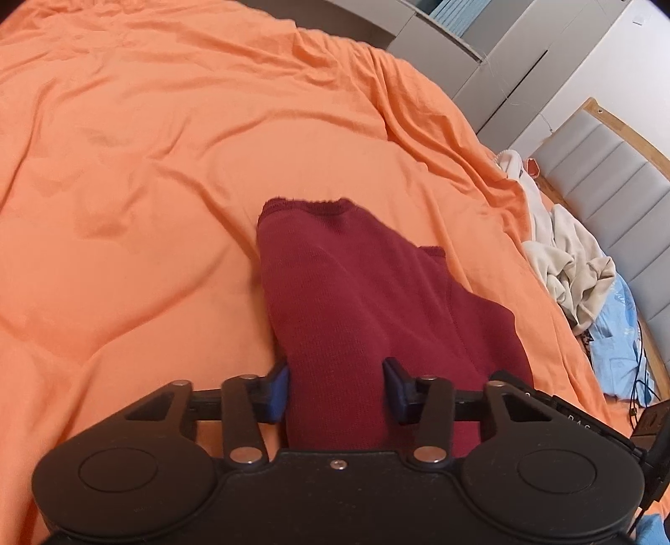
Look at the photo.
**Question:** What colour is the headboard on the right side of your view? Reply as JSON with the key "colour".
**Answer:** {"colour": "grey"}

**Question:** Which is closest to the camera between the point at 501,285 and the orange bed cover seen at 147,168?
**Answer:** The orange bed cover seen at 147,168.

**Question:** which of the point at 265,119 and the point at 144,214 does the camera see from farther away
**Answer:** The point at 265,119.

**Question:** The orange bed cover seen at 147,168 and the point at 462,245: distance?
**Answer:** ~15.6 inches.

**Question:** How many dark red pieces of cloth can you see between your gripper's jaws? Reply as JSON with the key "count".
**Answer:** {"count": 1}

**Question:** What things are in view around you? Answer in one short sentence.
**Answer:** I can see a piece of folded cloth, a large sheet, a padded headboard, some crumpled fabric, cabinets and my gripper.

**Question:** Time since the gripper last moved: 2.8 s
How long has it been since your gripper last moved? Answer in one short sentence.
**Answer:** It has been 2.8 s since my gripper last moved.

